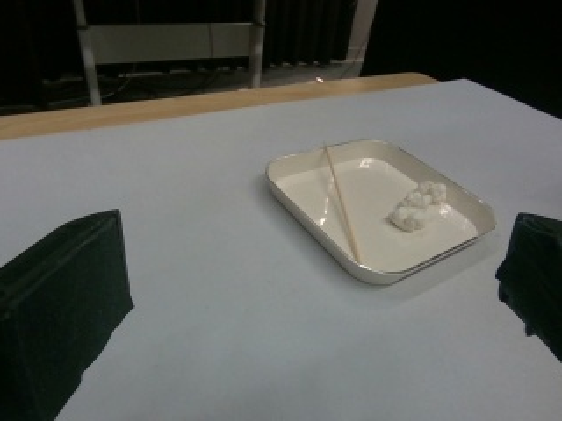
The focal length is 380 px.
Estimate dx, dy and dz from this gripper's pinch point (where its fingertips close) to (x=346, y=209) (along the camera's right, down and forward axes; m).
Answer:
(0.046, -0.008, 0.203)

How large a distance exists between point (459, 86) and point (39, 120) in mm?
600

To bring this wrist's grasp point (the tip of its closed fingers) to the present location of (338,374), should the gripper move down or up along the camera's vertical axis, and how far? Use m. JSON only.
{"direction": "down", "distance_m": 0.079}

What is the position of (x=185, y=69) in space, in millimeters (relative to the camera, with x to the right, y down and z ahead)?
(-541, -799, 2147)

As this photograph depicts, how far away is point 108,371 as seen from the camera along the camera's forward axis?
18.8 cm

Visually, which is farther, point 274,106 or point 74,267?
point 274,106

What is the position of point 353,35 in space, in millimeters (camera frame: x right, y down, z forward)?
(511, -1225, 2671)

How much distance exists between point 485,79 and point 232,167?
1149mm

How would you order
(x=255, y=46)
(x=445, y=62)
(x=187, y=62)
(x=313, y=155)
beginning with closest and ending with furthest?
1. (x=313, y=155)
2. (x=445, y=62)
3. (x=255, y=46)
4. (x=187, y=62)

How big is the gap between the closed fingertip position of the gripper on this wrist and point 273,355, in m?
0.117

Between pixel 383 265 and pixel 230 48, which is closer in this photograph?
pixel 383 265

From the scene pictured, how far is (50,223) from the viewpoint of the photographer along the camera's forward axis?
0.865ft

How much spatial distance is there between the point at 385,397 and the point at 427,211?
0.176 meters

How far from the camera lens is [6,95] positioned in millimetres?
1489

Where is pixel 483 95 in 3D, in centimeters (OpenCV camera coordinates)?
(32.0, -18.1, 60.1)

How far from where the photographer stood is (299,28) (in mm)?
2351

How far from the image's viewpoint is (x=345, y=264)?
252mm

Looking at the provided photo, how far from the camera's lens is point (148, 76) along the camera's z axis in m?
2.063

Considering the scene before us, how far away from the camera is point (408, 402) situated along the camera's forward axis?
19.4cm

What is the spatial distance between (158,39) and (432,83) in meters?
1.348

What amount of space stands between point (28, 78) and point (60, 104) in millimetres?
197

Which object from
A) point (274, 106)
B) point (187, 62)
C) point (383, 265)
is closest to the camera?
point (383, 265)

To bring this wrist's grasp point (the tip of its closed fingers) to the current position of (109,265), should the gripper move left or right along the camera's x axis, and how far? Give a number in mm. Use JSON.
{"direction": "left", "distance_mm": 44}

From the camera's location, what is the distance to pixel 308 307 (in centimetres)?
23.4

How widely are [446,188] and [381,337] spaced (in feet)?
0.572

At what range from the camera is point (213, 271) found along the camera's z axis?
248 millimetres

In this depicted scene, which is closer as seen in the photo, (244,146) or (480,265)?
(480,265)
